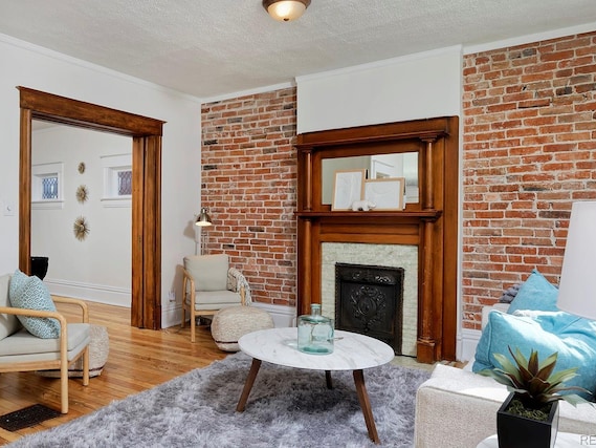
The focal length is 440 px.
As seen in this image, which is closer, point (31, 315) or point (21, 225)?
point (31, 315)

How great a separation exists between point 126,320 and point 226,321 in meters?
1.89

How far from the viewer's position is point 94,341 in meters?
3.28

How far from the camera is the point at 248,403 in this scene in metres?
2.73

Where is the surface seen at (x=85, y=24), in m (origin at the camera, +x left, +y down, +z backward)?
(1.54, -1.45, -3.25)

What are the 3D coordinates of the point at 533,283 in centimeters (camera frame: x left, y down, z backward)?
(-125, 32, -230)

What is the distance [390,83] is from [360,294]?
1917 millimetres

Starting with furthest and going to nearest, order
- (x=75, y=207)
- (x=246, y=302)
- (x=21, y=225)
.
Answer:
(x=75, y=207), (x=246, y=302), (x=21, y=225)

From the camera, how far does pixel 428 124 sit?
3.70 metres

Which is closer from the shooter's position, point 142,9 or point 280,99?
point 142,9

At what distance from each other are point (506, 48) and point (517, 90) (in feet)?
1.16

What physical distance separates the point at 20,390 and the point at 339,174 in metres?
3.01

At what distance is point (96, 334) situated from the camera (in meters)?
3.34

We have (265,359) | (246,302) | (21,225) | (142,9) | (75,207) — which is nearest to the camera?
(265,359)

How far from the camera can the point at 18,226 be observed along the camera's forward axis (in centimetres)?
358

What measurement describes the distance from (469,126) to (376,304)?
1.73 metres

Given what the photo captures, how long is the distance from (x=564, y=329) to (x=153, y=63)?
150 inches

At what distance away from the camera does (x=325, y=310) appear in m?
4.26

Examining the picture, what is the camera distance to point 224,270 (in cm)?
477

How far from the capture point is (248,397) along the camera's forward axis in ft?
9.18

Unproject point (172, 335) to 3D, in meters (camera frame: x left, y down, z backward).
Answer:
(1.28, 1.13, -4.53)

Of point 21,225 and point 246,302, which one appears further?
point 246,302

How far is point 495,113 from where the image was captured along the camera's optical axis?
3510 mm
